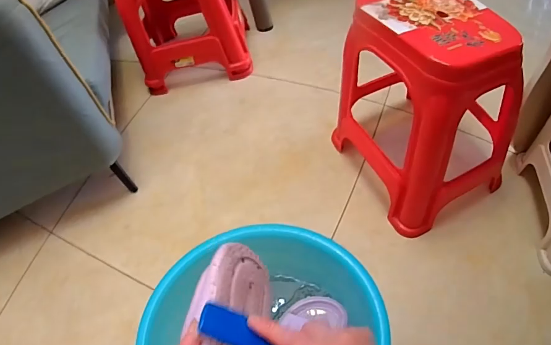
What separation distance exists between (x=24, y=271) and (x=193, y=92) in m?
0.822

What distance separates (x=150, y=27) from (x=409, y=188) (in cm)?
117.2

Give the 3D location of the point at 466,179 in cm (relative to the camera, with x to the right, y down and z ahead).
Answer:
(46.4, -0.8, 84.4)

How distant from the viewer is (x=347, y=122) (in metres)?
0.948

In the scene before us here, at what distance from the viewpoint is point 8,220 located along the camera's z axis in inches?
43.83

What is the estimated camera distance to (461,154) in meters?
1.000

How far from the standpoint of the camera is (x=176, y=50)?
3.979ft

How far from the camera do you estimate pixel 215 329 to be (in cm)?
31.0

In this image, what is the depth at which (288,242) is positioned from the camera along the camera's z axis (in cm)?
57.9

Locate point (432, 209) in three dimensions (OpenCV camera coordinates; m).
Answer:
(0.374, 0.068, 0.845)

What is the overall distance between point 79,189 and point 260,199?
609 millimetres

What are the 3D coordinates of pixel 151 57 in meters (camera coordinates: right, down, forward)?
(-0.395, -0.402, 1.214)

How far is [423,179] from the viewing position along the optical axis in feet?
2.547

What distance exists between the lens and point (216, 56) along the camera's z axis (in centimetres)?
123.8

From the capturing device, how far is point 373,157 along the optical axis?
0.872m
